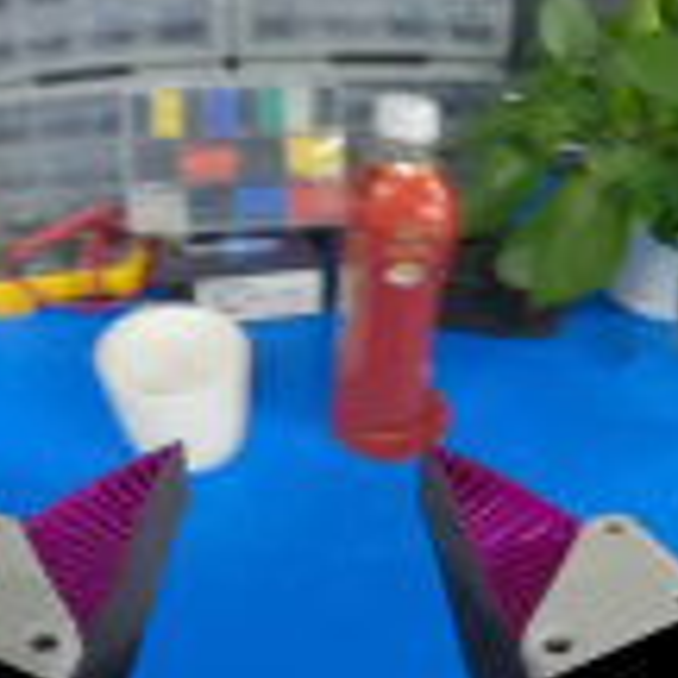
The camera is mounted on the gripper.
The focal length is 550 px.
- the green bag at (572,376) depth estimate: Not in frame.
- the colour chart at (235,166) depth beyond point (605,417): 7 cm.
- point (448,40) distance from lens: 48 cm.
